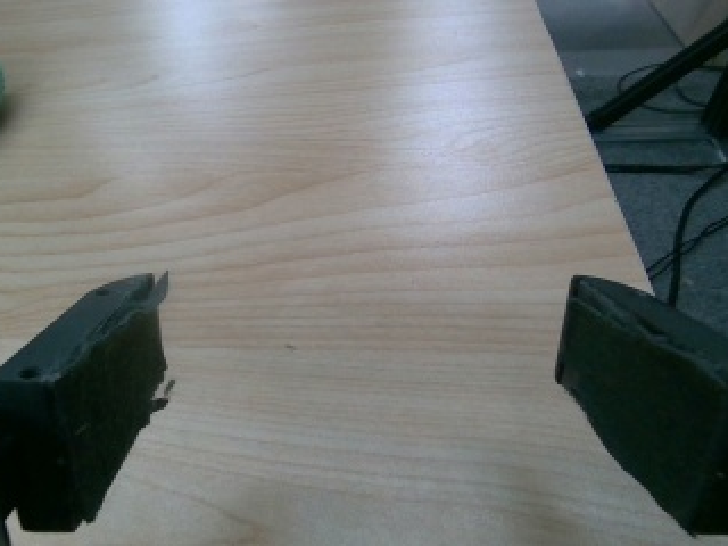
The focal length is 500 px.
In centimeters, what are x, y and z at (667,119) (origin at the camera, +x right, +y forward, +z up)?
(77.5, 133.5, 39.4)

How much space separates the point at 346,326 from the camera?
14.7 cm

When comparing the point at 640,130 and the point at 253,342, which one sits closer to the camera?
the point at 253,342

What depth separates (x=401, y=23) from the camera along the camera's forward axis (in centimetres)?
29.8

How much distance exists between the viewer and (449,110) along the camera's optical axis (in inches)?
8.88

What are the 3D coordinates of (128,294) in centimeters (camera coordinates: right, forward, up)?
(-4.0, 8.1, -0.4)

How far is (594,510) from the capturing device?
11.1 cm

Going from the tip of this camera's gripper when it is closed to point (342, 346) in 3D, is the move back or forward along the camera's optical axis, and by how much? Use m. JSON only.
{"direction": "forward", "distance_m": 0.030}

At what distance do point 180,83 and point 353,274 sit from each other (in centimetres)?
17.8

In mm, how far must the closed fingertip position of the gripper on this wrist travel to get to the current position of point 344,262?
54

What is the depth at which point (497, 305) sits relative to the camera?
150 mm

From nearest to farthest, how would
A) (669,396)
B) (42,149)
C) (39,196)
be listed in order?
(669,396), (39,196), (42,149)

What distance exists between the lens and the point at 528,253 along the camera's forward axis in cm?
16.3

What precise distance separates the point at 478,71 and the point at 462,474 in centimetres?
20.0

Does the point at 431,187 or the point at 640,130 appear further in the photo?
the point at 640,130

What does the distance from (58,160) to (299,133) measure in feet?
0.381

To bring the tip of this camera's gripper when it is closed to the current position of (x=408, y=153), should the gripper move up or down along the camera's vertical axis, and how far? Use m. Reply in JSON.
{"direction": "up", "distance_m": 0.055}

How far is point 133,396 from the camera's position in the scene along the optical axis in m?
0.076

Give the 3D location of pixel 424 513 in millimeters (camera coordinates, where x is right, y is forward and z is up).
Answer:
(13, 111, -53)

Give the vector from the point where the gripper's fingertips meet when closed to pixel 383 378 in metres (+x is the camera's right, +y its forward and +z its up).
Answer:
(0.006, 0.022, -0.022)

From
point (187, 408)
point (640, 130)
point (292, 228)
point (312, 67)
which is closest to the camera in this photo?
point (187, 408)

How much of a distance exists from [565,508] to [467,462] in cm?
2.2

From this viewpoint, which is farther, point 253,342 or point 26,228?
point 26,228

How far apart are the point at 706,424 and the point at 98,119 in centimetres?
27.3

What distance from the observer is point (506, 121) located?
217 millimetres

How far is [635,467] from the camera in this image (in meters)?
0.080

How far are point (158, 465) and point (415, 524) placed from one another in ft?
0.212
